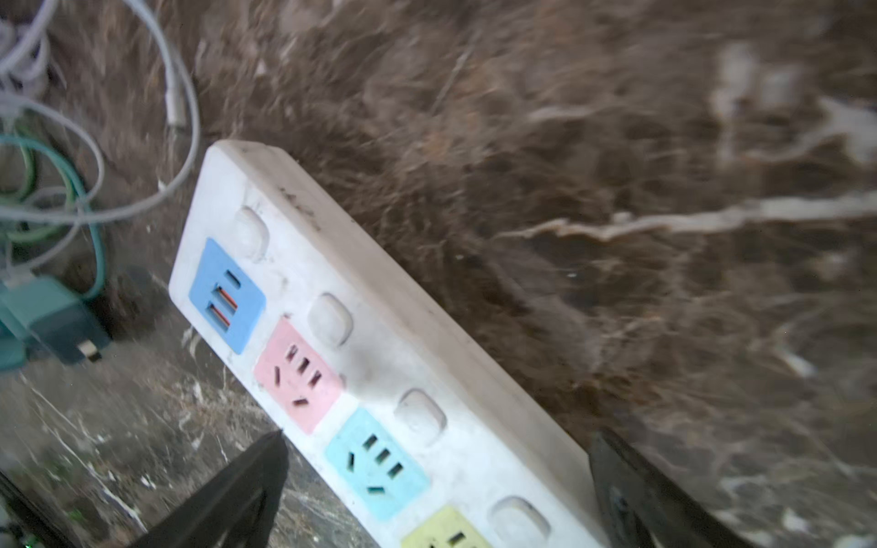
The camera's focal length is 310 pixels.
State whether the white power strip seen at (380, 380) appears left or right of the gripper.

Left

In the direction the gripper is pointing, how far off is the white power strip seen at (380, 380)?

14mm

